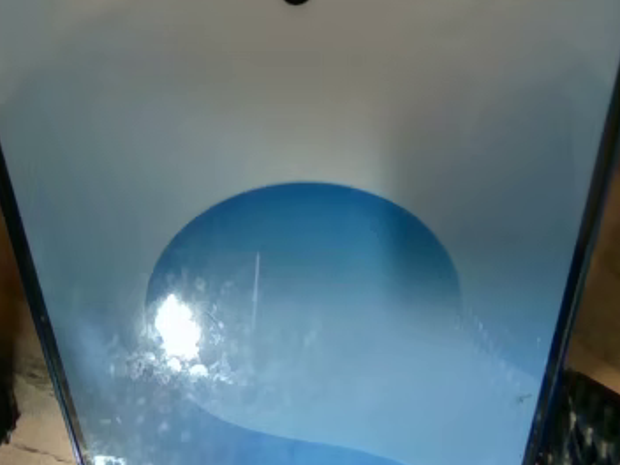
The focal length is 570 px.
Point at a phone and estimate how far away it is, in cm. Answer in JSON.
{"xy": [298, 117], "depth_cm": 7.2}
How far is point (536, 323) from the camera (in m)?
0.09
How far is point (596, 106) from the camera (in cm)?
7.3
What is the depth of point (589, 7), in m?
0.07
